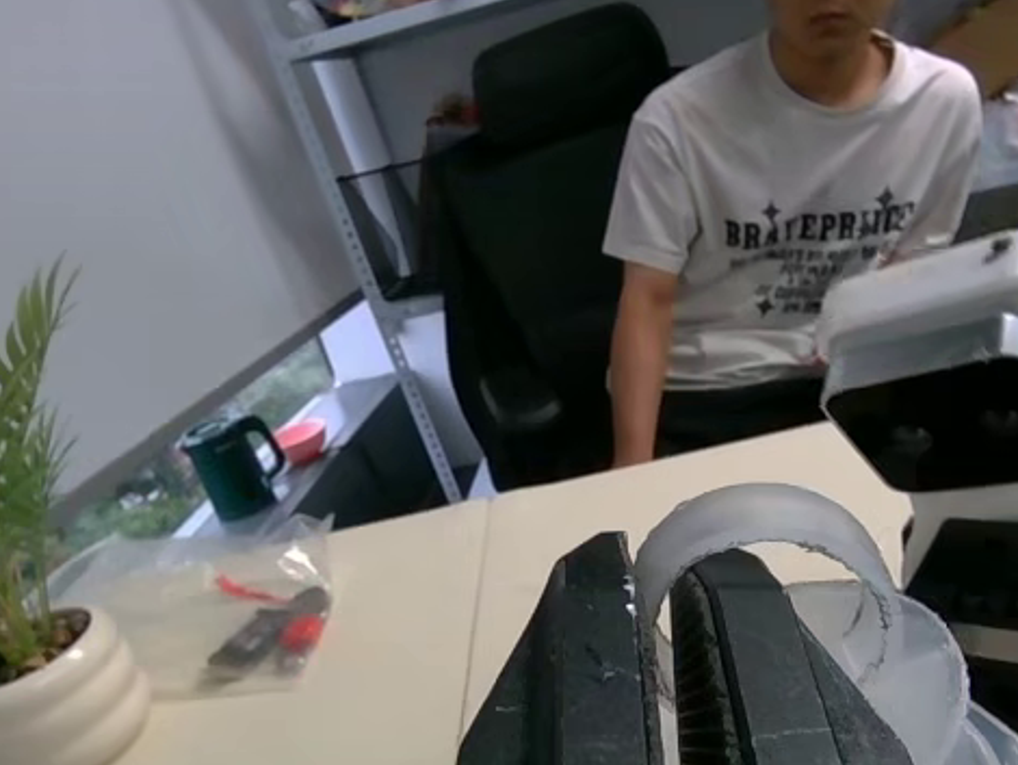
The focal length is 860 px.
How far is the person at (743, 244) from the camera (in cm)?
102.9
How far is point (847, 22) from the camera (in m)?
0.876
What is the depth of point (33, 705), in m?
0.454
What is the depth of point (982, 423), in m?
0.159
